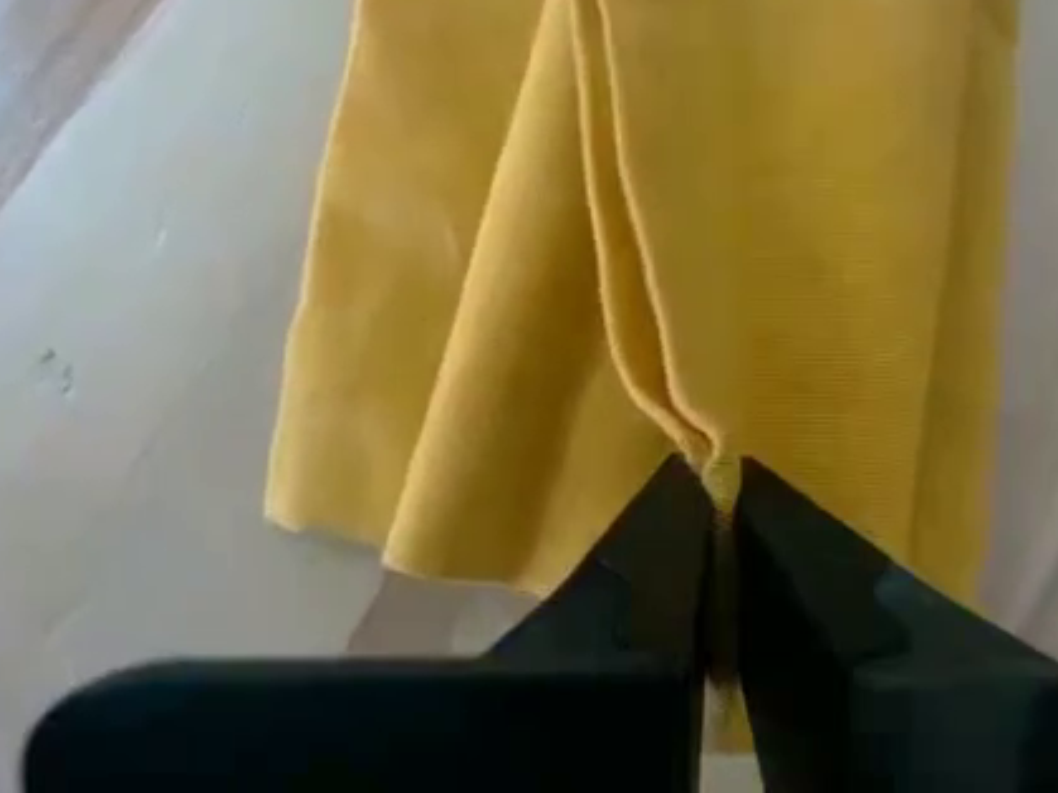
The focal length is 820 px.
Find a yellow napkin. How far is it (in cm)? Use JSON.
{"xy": [599, 137], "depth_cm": 12.3}
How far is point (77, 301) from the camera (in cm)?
13.8
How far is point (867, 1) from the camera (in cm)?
13.2
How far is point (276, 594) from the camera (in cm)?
13.4
